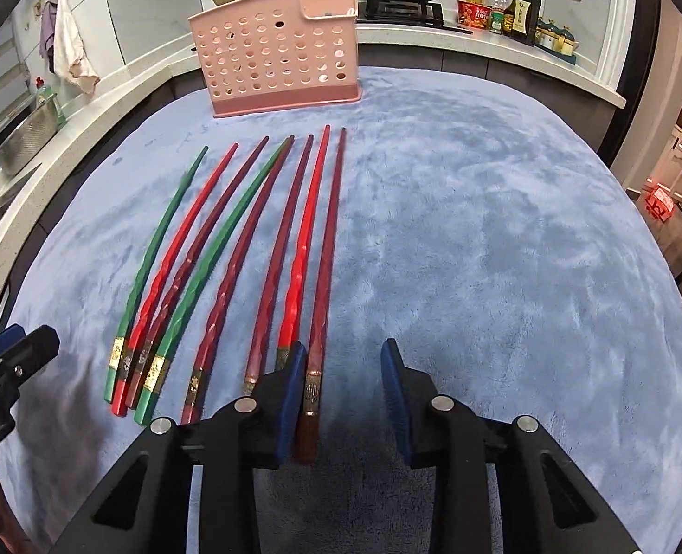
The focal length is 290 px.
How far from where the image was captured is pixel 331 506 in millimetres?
91

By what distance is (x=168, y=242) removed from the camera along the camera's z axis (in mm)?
180

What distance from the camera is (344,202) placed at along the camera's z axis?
7.16 inches

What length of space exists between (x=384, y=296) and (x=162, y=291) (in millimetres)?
135

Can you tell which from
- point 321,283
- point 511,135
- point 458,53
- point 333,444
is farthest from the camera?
point 458,53

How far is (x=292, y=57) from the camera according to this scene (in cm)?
23.8

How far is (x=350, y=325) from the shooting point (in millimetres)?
137

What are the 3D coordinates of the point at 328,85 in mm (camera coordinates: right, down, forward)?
(-14, -212, 268)

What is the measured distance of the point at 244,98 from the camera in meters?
0.281

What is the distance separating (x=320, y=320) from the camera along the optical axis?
138 mm

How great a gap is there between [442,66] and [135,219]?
0.714 meters

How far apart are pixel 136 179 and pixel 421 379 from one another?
32.1 cm

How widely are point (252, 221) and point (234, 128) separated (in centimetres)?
16.9

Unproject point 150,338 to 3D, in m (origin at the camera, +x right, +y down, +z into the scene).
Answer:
(-0.107, 0.034, 0.133)

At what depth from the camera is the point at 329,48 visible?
231mm

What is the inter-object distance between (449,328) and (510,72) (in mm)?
771

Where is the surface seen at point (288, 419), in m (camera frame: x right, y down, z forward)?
(-0.017, 0.045, 0.082)

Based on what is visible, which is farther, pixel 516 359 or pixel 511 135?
pixel 511 135

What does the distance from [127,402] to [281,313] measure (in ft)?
0.338

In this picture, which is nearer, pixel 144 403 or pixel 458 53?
pixel 144 403

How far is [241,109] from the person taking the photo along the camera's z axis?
29.2 centimetres

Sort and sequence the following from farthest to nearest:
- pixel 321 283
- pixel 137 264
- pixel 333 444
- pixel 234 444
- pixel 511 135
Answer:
1. pixel 511 135
2. pixel 137 264
3. pixel 321 283
4. pixel 333 444
5. pixel 234 444
